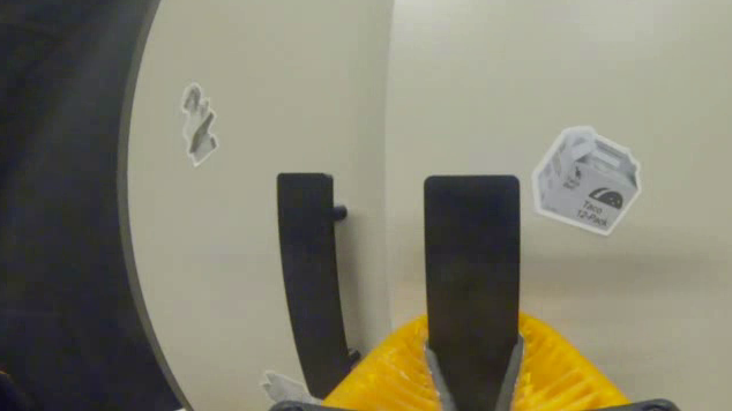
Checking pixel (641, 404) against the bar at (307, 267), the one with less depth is pixel (641, 404).
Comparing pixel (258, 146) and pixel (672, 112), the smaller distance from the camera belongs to pixel (672, 112).
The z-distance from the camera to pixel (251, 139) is 22.2 cm.
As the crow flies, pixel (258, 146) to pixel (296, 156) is 3.0 cm.
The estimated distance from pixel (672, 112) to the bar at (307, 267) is 20.5 cm.
